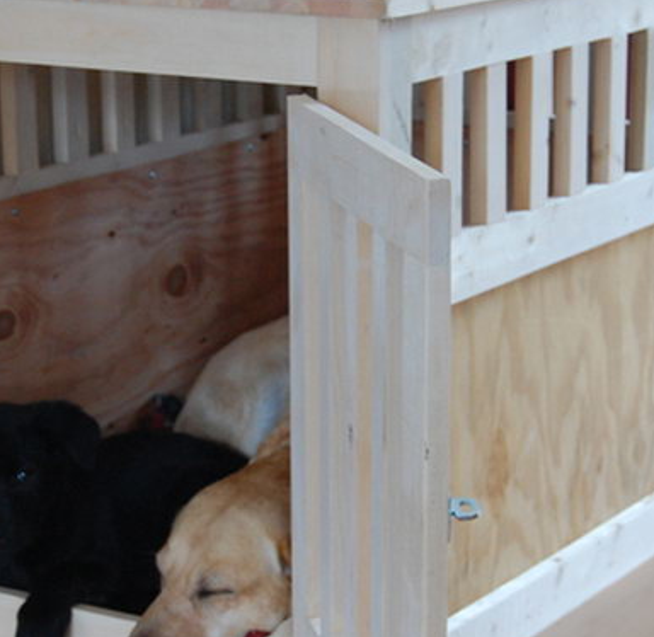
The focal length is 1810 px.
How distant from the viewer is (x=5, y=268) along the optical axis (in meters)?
1.89

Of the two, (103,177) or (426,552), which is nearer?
(426,552)

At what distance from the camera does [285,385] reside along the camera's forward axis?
2.01 m

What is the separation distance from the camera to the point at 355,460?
135 cm

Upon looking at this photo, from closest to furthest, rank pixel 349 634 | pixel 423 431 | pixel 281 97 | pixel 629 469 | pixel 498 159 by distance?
pixel 423 431 < pixel 349 634 < pixel 498 159 < pixel 629 469 < pixel 281 97

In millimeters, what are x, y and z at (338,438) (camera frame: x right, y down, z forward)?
(9, 92, 1390)

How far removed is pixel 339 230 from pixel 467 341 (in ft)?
1.08

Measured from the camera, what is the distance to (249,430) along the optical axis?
78.9 inches

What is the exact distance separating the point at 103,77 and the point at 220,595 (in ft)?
2.23

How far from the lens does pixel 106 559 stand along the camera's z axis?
1.73 meters

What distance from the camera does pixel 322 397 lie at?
1.42m

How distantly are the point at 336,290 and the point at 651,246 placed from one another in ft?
2.12

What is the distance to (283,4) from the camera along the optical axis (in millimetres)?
1454

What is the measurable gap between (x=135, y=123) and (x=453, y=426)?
632 millimetres

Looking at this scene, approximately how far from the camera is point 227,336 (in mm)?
2269

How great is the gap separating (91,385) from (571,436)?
56 centimetres

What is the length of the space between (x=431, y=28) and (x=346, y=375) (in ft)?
1.03

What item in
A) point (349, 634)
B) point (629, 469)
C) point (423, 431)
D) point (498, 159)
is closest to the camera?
point (423, 431)

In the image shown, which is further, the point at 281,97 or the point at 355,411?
the point at 281,97

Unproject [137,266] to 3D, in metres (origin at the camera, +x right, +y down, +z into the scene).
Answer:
(-0.22, -0.06, 2.09)

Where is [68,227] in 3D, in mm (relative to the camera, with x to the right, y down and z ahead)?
(-281, -99, 1968)

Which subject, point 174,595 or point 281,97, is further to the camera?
point 281,97

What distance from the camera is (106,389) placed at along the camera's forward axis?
6.80ft
